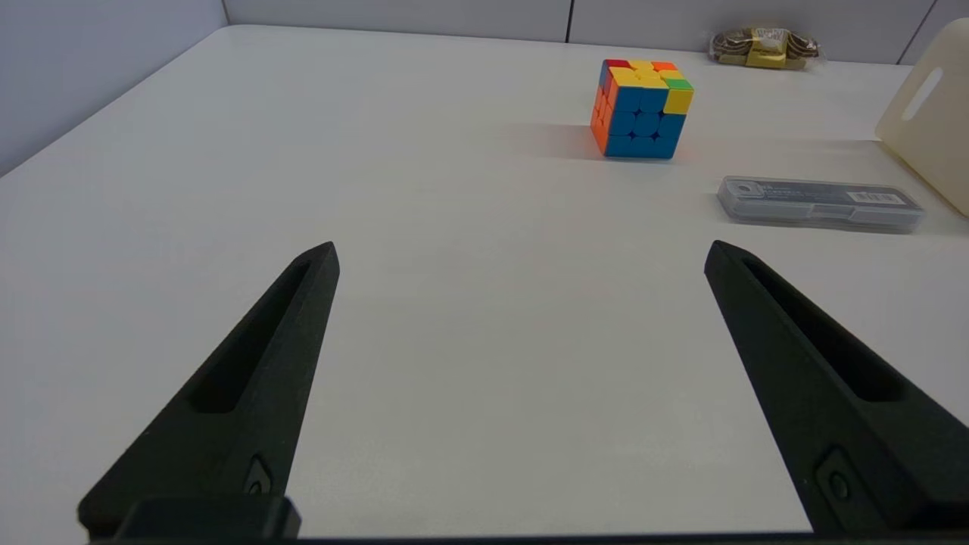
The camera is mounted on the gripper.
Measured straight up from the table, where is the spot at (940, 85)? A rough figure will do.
Its height is 61 mm.
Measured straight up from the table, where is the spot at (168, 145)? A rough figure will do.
Its height is 0 mm.
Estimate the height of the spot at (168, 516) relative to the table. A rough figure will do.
Its height is 117 mm.
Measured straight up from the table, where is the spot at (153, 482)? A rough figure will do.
Its height is 114 mm.
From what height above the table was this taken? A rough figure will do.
It's 178 mm up.
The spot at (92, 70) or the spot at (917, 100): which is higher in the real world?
The spot at (917, 100) is higher.
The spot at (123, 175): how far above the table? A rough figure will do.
It's 0 mm up.
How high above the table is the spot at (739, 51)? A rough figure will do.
It's 17 mm up.
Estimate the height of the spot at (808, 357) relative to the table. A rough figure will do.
It's 115 mm up.
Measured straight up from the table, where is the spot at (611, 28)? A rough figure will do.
Its height is 21 mm.
